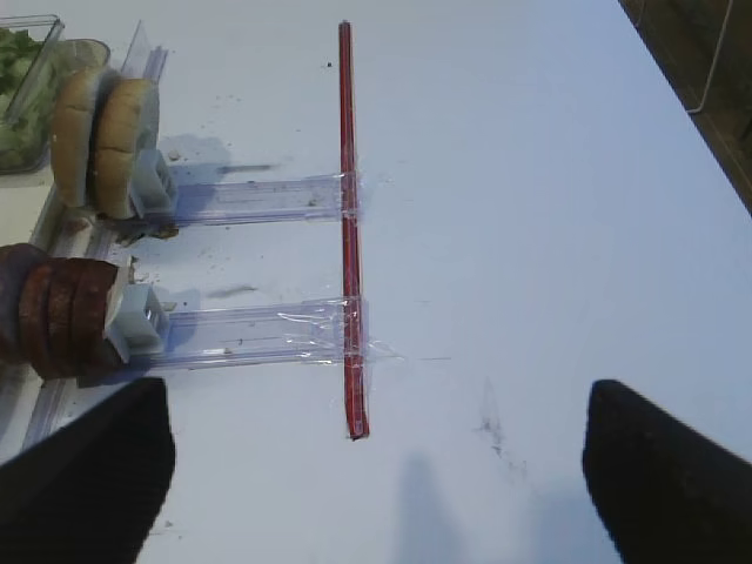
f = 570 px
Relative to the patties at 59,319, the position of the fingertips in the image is lower.
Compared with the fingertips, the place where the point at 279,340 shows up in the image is higher.
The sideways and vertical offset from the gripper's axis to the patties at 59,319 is 156 millimeters to the left and 55 millimeters down.
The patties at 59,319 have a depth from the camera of 283 millimeters.
